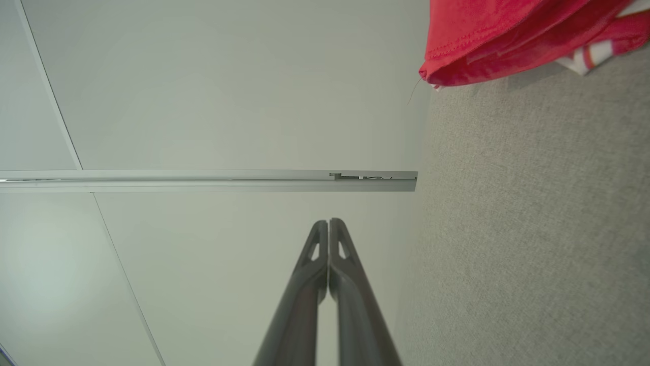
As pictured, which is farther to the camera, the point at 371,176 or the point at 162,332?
the point at 162,332

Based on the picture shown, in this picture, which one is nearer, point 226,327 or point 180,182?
point 180,182

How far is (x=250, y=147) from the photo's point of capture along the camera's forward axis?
0.70 m

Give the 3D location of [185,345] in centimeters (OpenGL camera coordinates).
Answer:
(-58.7, -59.6, -103.9)

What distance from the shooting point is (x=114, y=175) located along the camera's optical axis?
0.76 meters

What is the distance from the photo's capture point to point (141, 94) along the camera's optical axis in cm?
65.6

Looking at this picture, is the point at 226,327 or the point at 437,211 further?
the point at 226,327

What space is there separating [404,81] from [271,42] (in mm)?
337

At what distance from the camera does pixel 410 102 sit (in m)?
0.63

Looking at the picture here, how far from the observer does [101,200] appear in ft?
2.58

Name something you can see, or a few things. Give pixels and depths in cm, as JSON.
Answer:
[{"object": "garment", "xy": [507, 35], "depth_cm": 13.8}]

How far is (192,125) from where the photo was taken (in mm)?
686

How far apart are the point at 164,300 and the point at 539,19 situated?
47.01 inches

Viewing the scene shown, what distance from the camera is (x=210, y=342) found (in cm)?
102.1

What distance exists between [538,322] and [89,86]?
39.17 inches

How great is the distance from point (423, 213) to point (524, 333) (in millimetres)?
196

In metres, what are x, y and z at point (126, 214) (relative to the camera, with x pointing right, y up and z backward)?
(-0.647, -0.035, -0.804)

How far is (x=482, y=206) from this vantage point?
0.20 meters
